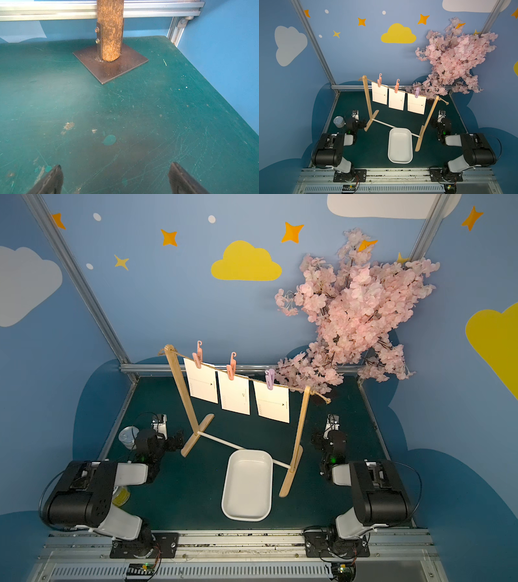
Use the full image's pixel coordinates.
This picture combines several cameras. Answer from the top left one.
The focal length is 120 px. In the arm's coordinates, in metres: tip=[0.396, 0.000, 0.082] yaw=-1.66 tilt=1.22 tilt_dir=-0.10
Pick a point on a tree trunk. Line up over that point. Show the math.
Tree trunk: pixel (110, 34)
Spot straight below the gripper: (111, 192)
Error right in the image ≈ -0.009 m
Error up in the image ≈ 0.258 m
Image right, in the arm's axes = (cos(yaw), sin(yaw)) = (cos(-1.66), sin(-1.66)) = (-0.089, -0.996)
Image up, in the arm's axes = (-sin(yaw), cos(yaw)) = (0.996, -0.089)
Move = error right · image right + error up · image up = -0.009 · (-0.089, -0.996) + 0.258 · (0.996, -0.089) = (0.258, -0.014) m
New position = tip + move = (0.396, 0.000) + (0.258, -0.014) = (0.654, -0.014) m
Length of the move = √(0.258² + (-0.014)²) = 0.258 m
Lined up already (within 0.02 m)? 0.258 ≥ 0.02, so no
